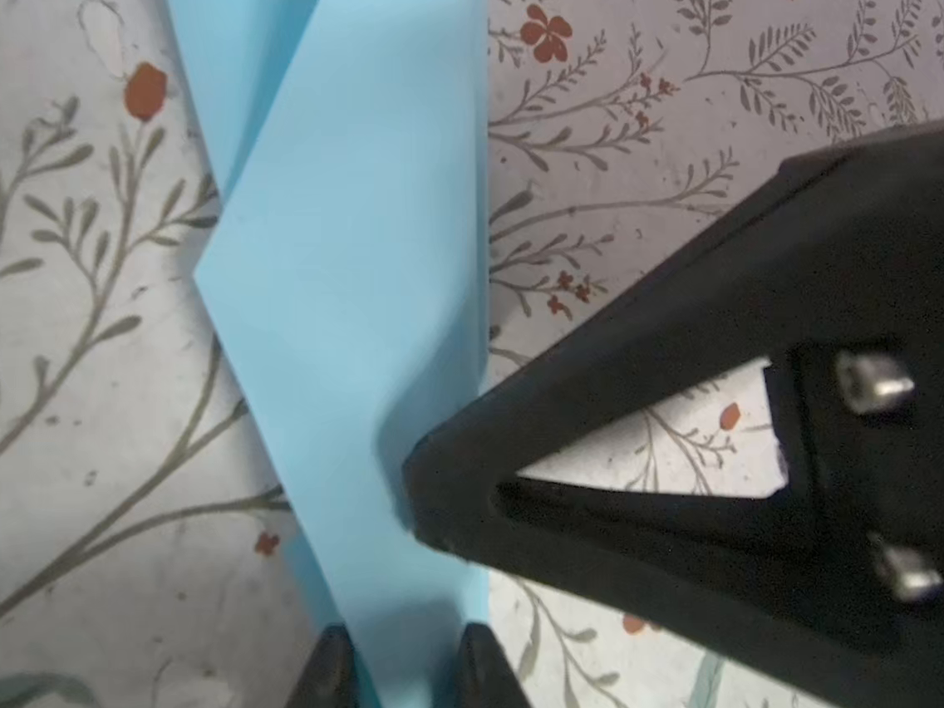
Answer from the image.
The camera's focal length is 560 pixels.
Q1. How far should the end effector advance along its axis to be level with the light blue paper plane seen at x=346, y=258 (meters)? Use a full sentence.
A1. The along-axis distance from the fingertips to the light blue paper plane seen at x=346, y=258 works out to 0.036 metres.

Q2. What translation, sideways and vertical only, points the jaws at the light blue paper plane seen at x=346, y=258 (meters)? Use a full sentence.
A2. Pointing the fingers straight at the light blue paper plane seen at x=346, y=258 calls for a shift of 0.010 metres left and 0.054 metres up.

